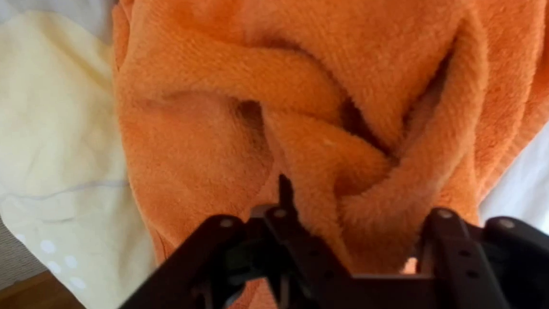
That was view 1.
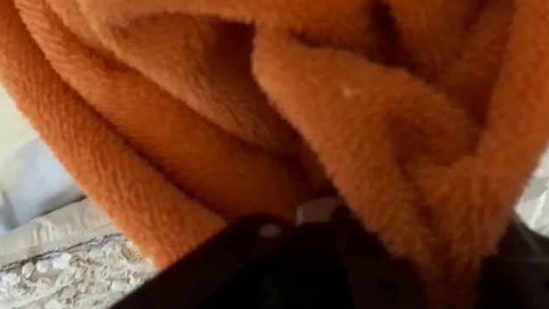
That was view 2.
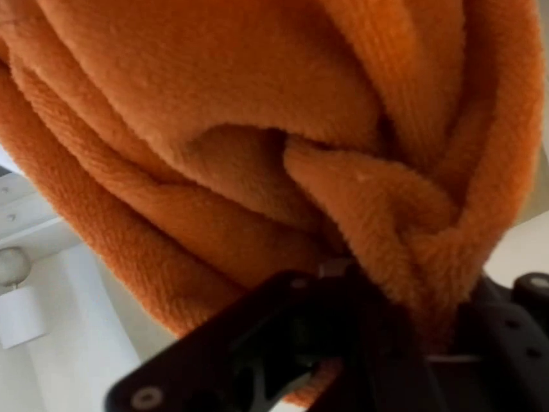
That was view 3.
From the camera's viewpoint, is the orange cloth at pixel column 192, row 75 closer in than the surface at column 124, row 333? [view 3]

yes

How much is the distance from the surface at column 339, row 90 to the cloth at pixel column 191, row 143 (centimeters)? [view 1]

approximately 8.2 cm

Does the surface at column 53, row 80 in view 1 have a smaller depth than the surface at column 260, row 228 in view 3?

no

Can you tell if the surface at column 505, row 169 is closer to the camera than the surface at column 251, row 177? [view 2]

yes

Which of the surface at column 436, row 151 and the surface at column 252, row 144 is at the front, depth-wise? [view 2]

the surface at column 436, row 151

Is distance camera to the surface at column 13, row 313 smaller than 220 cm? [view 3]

yes

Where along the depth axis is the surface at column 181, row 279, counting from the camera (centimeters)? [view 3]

approximately 13.2 cm

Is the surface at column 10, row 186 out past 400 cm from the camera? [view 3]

no

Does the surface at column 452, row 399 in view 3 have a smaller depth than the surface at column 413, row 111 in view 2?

yes

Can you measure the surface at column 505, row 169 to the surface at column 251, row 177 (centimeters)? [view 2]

approximately 5.4 cm

